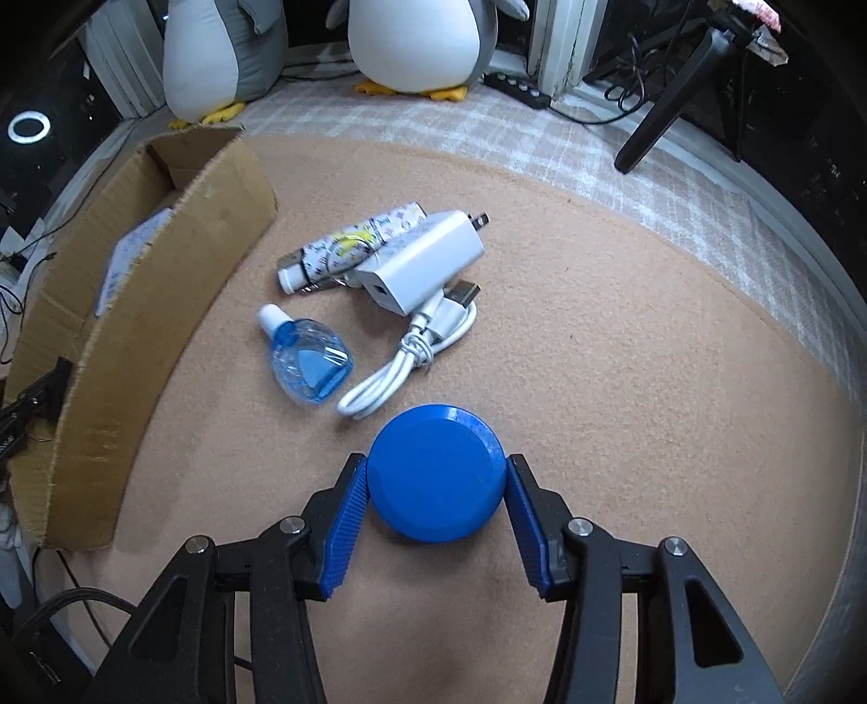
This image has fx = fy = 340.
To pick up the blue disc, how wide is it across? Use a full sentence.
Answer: Measured across, the blue disc comes to 1.9 inches.
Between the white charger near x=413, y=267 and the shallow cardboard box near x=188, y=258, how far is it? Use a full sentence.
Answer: In the real scene, the shallow cardboard box near x=188, y=258 and the white charger near x=413, y=267 are separated by 4.4 inches, point to point.
